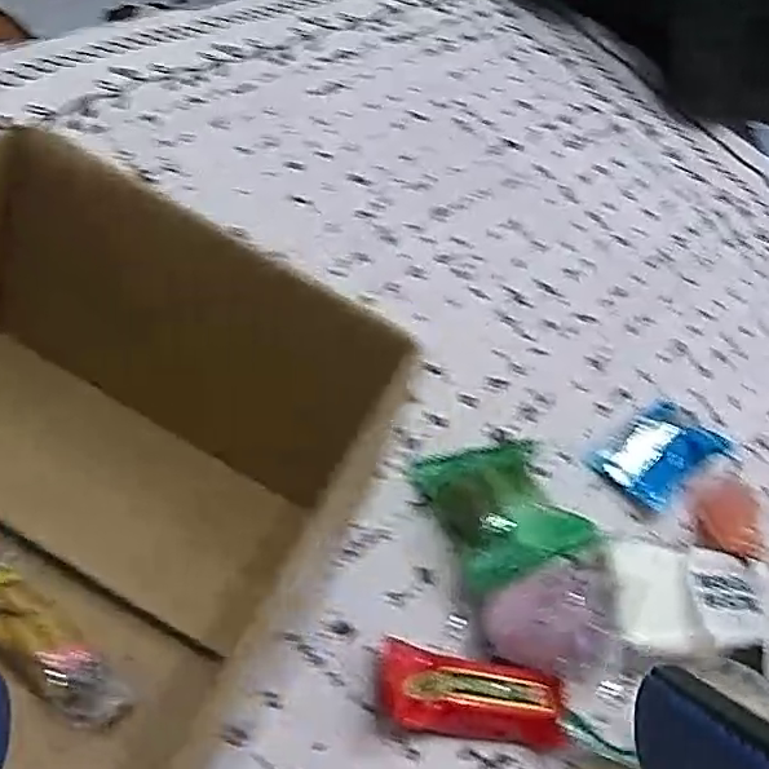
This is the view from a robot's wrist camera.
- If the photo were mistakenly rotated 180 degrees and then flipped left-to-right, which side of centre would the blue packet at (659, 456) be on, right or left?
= right
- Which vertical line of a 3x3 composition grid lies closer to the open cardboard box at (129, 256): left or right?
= left
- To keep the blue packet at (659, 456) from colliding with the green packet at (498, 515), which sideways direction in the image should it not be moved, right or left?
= left
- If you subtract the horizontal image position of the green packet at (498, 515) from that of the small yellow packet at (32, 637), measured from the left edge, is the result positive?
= no
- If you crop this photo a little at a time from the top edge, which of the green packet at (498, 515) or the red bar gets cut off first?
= the green packet
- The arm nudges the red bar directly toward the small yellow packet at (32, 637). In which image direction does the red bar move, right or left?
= left
